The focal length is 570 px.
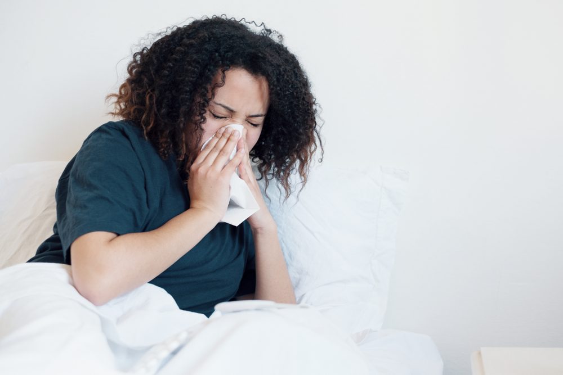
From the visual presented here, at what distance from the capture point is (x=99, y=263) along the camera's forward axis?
35.4 inches

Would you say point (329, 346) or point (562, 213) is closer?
point (329, 346)

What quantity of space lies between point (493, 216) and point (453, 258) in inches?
5.5

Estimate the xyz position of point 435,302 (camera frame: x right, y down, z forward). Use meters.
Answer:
(0.38, 0.28, 1.39)

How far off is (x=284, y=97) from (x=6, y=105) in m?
0.88

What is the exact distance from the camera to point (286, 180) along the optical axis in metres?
1.34

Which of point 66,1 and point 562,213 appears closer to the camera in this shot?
point 562,213

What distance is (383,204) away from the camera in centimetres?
137

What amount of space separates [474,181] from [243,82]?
0.60 m

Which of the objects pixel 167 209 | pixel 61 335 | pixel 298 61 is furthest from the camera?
pixel 298 61

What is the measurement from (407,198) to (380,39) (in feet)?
1.29

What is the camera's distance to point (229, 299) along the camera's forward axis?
1.29 meters

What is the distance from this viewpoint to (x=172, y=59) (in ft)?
3.77

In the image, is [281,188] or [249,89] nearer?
[249,89]

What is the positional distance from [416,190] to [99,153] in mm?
753

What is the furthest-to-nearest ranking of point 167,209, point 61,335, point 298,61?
1. point 298,61
2. point 167,209
3. point 61,335

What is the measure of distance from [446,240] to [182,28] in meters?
0.79

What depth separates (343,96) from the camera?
141cm

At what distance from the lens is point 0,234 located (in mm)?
1322

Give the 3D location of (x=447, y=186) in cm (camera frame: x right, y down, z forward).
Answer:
(40, 0, 136)

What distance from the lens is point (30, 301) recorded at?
797 mm

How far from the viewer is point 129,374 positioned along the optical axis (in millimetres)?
690

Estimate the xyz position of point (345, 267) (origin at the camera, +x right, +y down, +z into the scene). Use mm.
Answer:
(149, 186, 1306)
